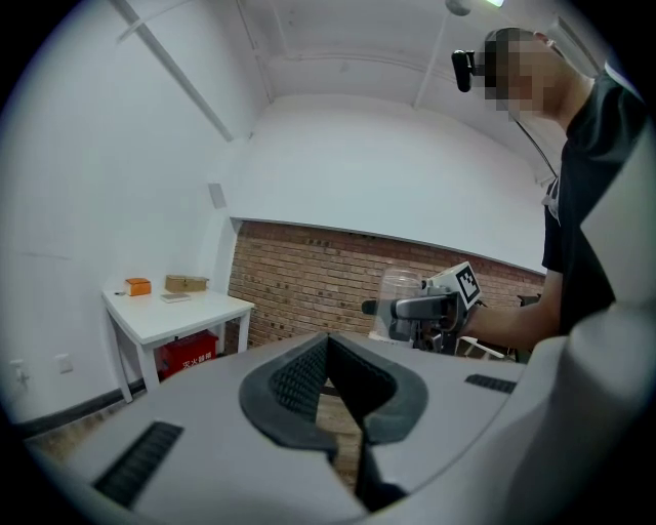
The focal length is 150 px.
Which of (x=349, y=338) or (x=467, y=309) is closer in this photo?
(x=349, y=338)

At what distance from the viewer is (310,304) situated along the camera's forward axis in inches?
47.88

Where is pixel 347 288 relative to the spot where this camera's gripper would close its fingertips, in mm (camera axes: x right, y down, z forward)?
(154, 156, 1089)

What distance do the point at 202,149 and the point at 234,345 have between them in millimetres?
1734

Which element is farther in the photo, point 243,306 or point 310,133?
point 310,133

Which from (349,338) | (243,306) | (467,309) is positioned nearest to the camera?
(349,338)

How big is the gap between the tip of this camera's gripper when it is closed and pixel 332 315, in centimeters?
114.4

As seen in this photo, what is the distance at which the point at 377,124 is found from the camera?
3.781 ft

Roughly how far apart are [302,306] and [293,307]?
7.9cm

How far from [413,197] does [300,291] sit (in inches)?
46.33

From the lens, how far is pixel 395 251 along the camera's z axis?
3.910ft

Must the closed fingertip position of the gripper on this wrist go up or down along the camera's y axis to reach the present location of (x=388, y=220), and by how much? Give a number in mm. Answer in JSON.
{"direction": "up", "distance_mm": 357}

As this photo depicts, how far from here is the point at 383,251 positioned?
1200 mm

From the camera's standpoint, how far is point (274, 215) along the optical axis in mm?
1153

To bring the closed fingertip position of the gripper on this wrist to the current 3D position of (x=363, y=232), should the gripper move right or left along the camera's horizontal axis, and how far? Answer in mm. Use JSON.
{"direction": "right", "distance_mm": 256}

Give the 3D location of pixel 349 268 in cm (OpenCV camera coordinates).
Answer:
(17.1, 4.8, 121.4)

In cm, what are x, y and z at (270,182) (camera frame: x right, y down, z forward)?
(-48.2, -67.5, 117.5)

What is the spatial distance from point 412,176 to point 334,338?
1.425 metres

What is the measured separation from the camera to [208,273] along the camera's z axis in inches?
43.64

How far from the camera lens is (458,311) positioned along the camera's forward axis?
181 mm

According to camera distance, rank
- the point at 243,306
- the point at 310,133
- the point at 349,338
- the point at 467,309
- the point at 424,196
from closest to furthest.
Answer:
the point at 349,338 → the point at 467,309 → the point at 243,306 → the point at 424,196 → the point at 310,133

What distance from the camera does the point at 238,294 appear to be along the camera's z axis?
50.25 inches

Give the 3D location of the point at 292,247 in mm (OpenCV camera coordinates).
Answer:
(-290, -121, 1269)

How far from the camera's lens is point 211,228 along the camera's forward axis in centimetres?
113.8

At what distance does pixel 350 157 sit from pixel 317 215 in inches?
23.22

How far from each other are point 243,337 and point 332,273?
0.854m
